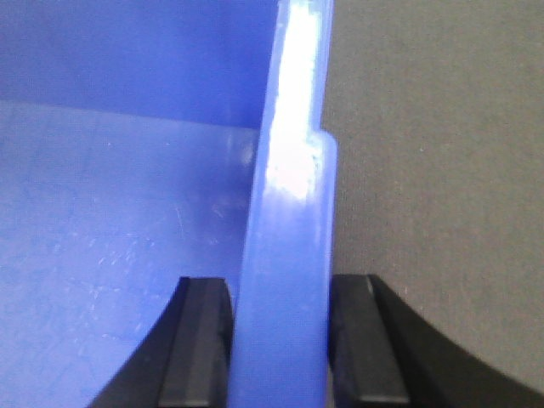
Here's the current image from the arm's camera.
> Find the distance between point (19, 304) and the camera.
Roughly 27.0 centimetres from the viewpoint.
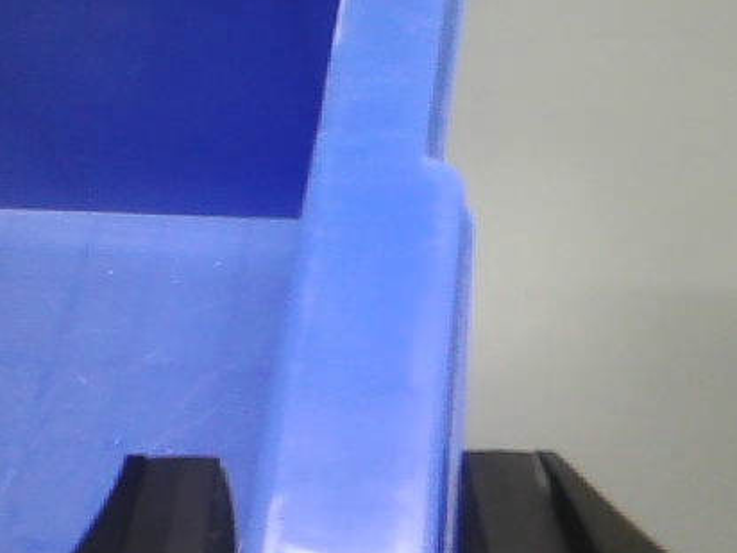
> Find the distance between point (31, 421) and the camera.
Roughly 28.7 centimetres from the viewpoint.
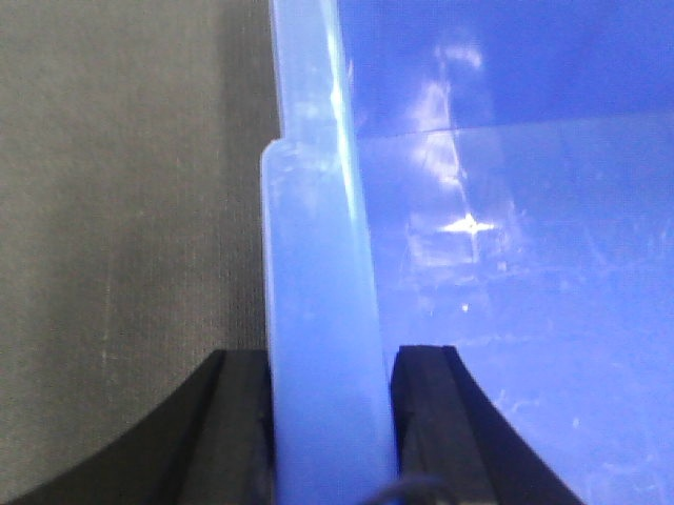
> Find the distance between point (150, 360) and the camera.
Roughly 28.1 centimetres from the viewpoint.
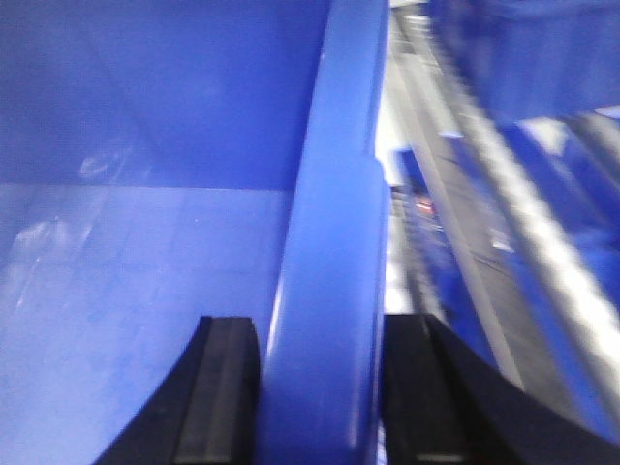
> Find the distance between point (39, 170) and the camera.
Roughly 32.5 centimetres from the viewpoint.
